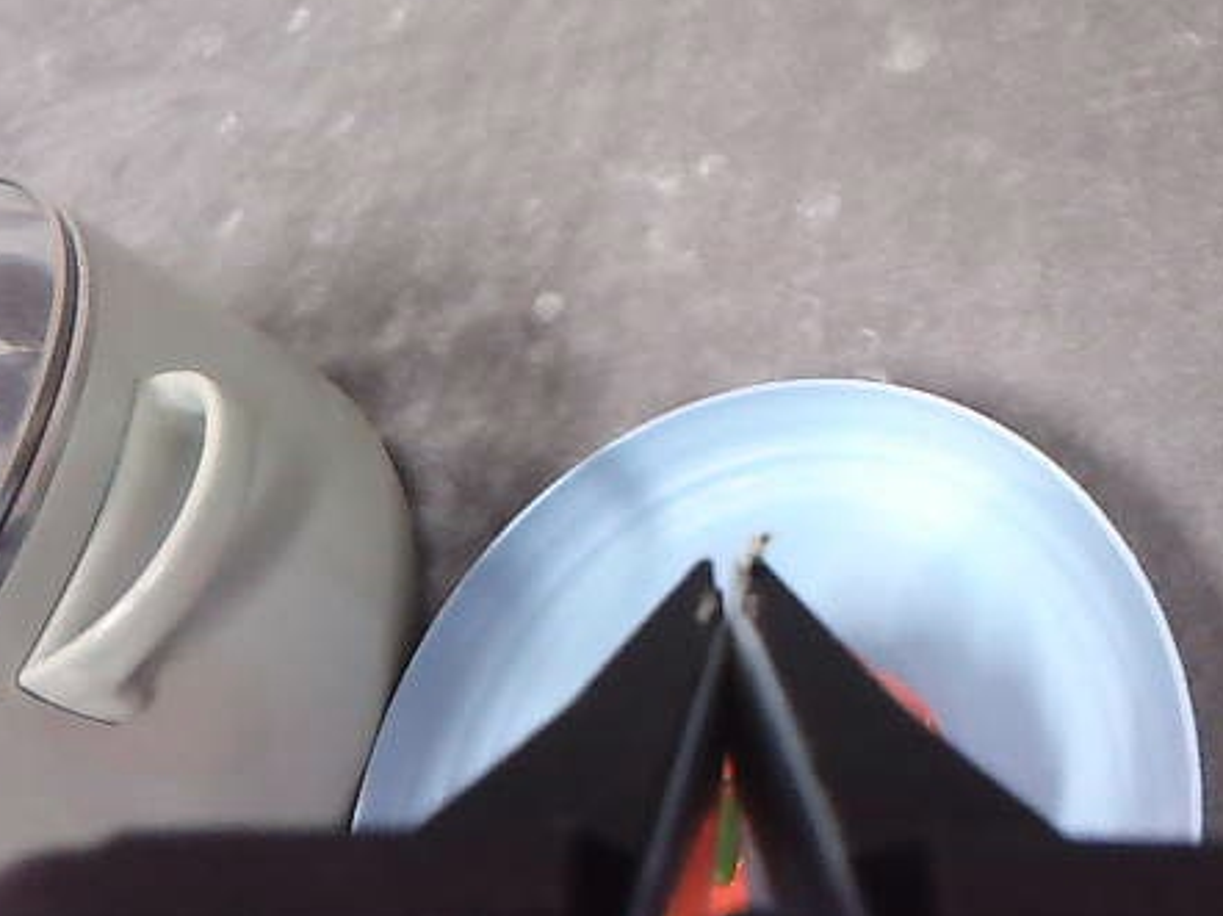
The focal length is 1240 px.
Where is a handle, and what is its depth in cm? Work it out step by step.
Location: (89, 651)
Edge pixels: (80, 712), (218, 385)
Span in pixels = √((218 - 80)² + (712 - 385)²) = 355 px
True span ≈ 7.0 cm
Distance = focal length × true span / span in pixels = 1240 × 7.0 / 355 = 24.5 cm
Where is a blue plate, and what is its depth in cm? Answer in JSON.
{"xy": [920, 527], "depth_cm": 30.4}
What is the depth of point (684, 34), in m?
0.47
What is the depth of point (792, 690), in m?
0.10
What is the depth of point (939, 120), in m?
0.38
